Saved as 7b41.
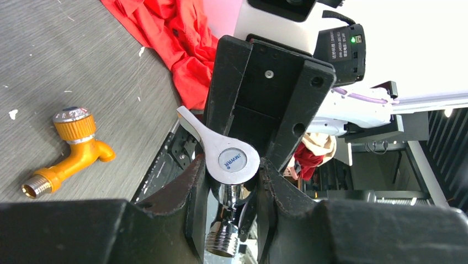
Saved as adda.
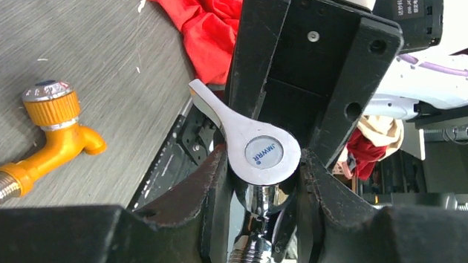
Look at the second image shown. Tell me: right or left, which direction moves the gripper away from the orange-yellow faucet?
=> right
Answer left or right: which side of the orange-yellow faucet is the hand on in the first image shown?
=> right
